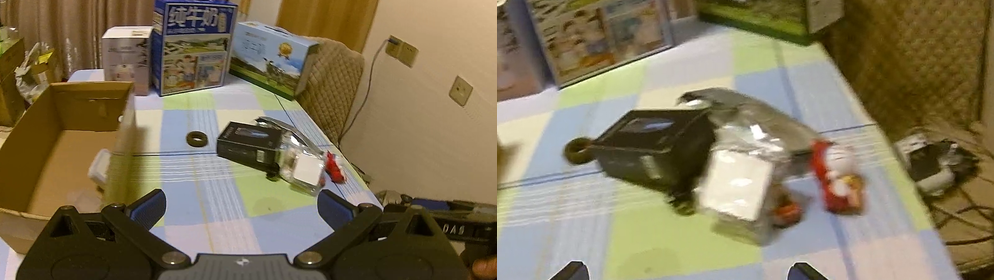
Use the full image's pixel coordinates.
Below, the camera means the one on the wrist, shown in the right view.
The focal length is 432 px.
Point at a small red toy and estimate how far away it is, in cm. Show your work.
Position in the image: (839, 175)
Edges: (825, 139), (849, 215)
Span in the image = sqrt((849 - 825)^2 + (215 - 139)^2) = 80 px
True span: about 7.8 cm
Distance from the camera = focal length * true span / span in the image = 432 * 7.8 / 80 = 42.1 cm
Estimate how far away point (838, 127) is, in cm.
49.9
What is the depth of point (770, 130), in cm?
45.0
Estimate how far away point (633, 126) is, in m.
0.491
